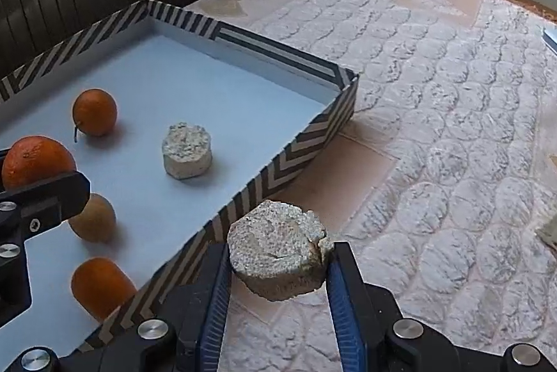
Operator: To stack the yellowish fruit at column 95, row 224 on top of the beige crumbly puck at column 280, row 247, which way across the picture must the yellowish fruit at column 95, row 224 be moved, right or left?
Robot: right
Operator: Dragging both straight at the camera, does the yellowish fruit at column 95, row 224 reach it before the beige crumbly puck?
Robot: no
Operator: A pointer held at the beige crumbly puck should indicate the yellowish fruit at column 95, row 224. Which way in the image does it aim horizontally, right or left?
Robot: left
